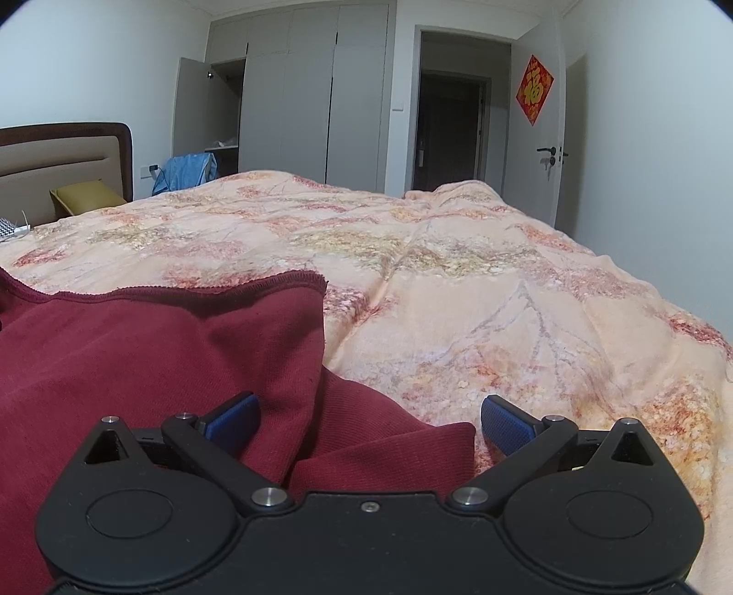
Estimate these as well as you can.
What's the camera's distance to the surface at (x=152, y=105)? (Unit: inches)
Depth: 77 inches.
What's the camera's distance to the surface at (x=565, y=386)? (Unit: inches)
Depth: 7 inches.
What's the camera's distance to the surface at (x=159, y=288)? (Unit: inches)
Depth: 8 inches.
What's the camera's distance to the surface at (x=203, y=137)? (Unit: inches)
Depth: 107 inches.
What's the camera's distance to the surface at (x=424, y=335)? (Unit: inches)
Depth: 9 inches.
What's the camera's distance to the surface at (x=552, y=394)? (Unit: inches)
Depth: 7 inches.
